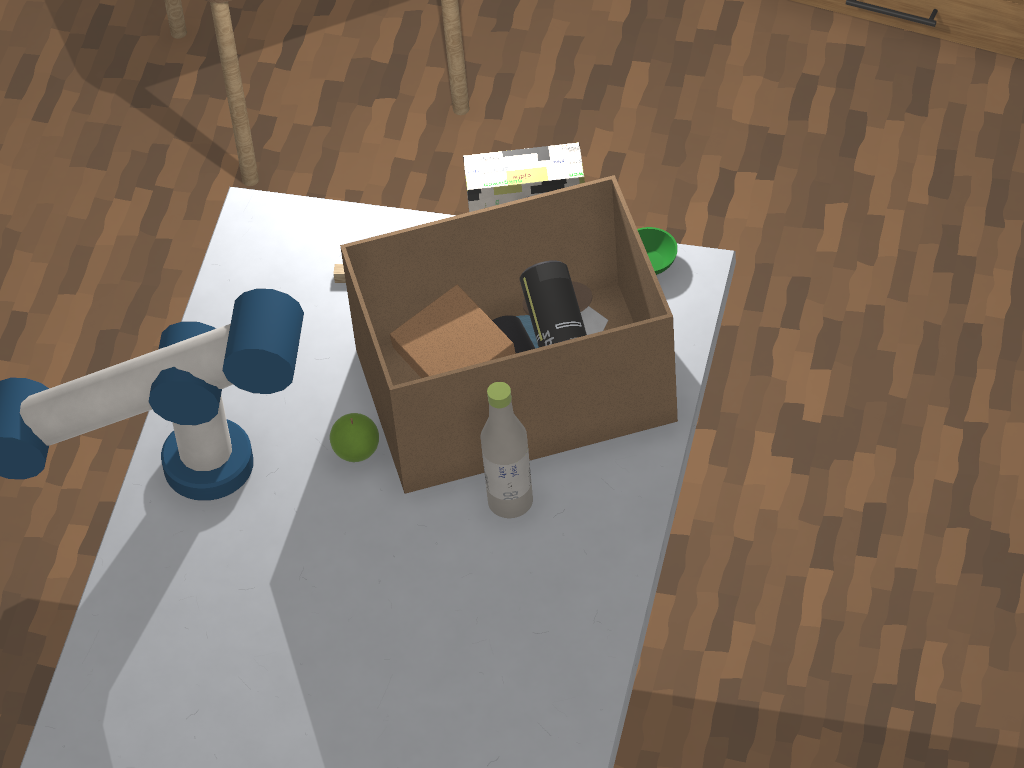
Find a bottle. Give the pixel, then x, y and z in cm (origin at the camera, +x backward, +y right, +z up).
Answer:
(505, 456), at (-465.7, -0.8, -9.3)

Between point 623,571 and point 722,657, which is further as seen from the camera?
point 722,657

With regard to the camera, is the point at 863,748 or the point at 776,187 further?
the point at 776,187

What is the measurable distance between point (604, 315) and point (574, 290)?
0.10 metres

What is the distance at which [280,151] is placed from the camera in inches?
240.06

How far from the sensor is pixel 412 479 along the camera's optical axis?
477.9 cm

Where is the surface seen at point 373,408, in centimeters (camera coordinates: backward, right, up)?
(-489.2, -18.7, -3.3)

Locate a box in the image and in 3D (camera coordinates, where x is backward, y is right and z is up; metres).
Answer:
(450,336), at (-4.772, -0.081, 0.063)

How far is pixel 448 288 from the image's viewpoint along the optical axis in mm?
4905

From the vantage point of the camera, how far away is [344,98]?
6.17 m

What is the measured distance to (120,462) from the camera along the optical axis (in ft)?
18.70

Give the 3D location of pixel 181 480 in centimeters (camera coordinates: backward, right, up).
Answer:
(-479.1, -43.8, -12.8)

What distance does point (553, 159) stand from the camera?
486.4 cm

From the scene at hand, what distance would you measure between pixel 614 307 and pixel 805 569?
71.1 centimetres

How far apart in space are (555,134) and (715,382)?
60.3 centimetres

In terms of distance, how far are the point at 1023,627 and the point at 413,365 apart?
3.775 feet

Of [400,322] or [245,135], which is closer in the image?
[400,322]

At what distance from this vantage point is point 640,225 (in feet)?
19.50

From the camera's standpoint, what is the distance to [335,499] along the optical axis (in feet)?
15.74
